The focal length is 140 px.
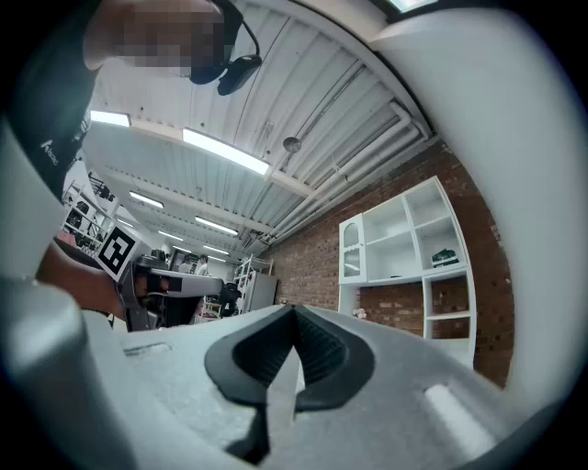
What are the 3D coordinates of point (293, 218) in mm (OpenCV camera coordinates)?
(-20, -334, 2781)

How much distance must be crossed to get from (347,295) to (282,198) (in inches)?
89.10

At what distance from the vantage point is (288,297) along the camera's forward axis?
262.8 cm

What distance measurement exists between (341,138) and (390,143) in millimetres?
656

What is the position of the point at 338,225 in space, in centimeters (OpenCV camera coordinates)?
(67.4, -14.1, 206.6)

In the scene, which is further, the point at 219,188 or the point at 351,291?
the point at 219,188

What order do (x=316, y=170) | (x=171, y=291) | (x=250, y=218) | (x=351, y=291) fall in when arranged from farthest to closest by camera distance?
(x=250, y=218), (x=316, y=170), (x=351, y=291), (x=171, y=291)

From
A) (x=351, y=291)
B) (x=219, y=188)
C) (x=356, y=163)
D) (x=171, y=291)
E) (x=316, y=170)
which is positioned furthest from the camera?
(x=219, y=188)

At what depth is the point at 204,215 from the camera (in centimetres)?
401.3

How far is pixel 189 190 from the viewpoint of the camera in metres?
2.98

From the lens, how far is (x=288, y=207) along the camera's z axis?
312.1cm

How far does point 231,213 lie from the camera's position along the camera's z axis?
3.64 metres

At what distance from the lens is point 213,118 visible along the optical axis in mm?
1444

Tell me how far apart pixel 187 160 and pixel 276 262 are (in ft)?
10.47

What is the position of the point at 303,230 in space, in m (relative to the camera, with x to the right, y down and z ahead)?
(0.199, -0.080, 3.017)

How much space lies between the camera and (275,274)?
355.5 centimetres

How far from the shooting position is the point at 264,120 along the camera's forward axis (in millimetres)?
1476

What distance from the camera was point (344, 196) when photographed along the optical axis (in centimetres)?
205.2

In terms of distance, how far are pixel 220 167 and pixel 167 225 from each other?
5129 mm

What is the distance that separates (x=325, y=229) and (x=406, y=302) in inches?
63.09

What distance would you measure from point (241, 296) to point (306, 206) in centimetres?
281.2

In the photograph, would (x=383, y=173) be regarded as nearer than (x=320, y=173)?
Yes
